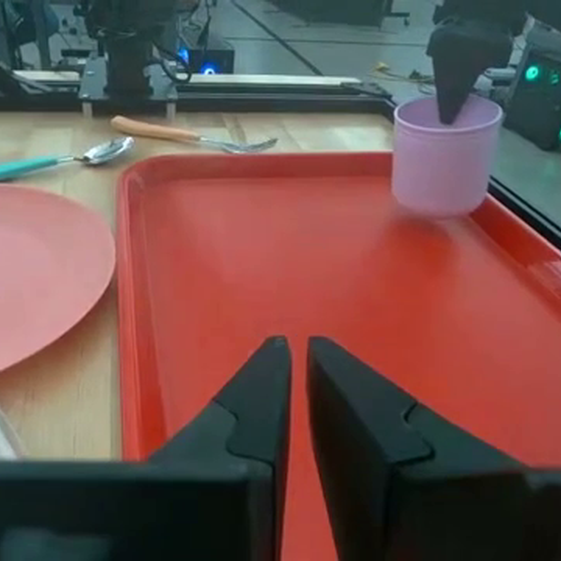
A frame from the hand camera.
Question: Need to know: does aligning with the tray at (x=373, y=314) require a leftward move of the jaws? Yes or no?
Answer: No.

Question: Along the direction of approach, how far does the tray at (x=373, y=314) lie ahead of the tips? No need to be exact. Write numbers in words.
Answer: Nine inches.

